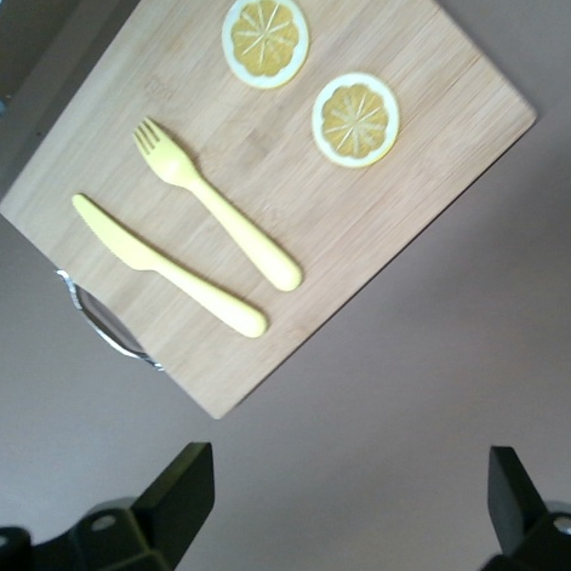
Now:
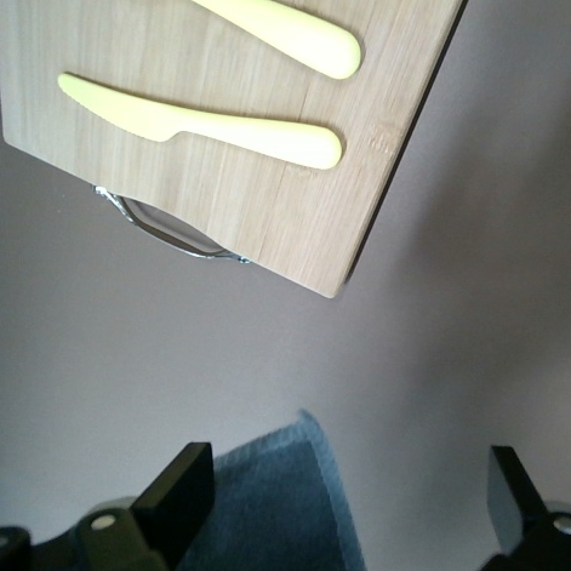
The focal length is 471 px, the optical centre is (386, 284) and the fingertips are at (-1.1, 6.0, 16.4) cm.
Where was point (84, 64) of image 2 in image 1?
[100, 196]
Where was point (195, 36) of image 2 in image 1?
[194, 220]
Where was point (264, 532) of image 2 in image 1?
out of view
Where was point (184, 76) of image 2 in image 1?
[174, 237]
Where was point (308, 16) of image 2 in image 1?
[274, 246]
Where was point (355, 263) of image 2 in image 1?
[243, 401]
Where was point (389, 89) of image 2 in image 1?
[311, 307]
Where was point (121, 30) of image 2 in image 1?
[141, 191]
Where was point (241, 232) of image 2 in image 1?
[167, 349]
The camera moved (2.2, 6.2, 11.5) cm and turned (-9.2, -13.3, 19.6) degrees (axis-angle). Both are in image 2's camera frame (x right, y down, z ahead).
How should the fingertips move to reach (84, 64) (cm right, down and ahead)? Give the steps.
In image 1: (100, 196)
Lens distortion: small
With the camera's turn undone = (100, 196) rotated by (9.2, 13.3, -19.6) degrees = (203, 207)
Shift in y = 207 − 64 = 143 px
Pixels from centre = 207 − 284 = -77 px
Depth = (focal length × move down − pixels from centre × move ahead) ÷ shift = (471 × 6.2 − (-77) × 11.5) ÷ 143 = (2920.2 − (-885.5)) ÷ 143 = 3805.7 ÷ 143 = 26.6 cm
Right of the camera ≈ -17.3 cm
Down from the camera ≈ -12.6 cm
From the fingertips = (right, down, depth) − fingertips = (-17.3, -12.6, 26.6) − (-1.1, 6.0, 16.4) = (-16.2, -18.6, 10.2) cm
Between the fingers? no
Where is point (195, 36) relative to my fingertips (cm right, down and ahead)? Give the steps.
In image 1: (194, 220)
Lens distortion: small
With the camera's turn undone = (194, 220) rotated by (9.2, 13.3, -19.6) degrees = (286, 197)
Shift in y = 197 − 36 = 161 px
Pixels from centre = 197 − 284 = -87 px
Depth = (focal length × move down − pixels from centre × move ahead) ÷ shift = (471 × 6.2 − (-87) × 11.5) ÷ 161 = (2920.2 − (-1000.5)) ÷ 161 = 3920.7 ÷ 161 = 24.4 cm
Right of the camera ≈ -10.0 cm
Down from the camera ≈ -13.0 cm
From the fingertips = (right, down, depth) − fingertips = (-10.0, -13.0, 24.4) − (-1.1, 6.0, 16.4) = (-8.9, -19.0, 8.0) cm
Between the fingers? no
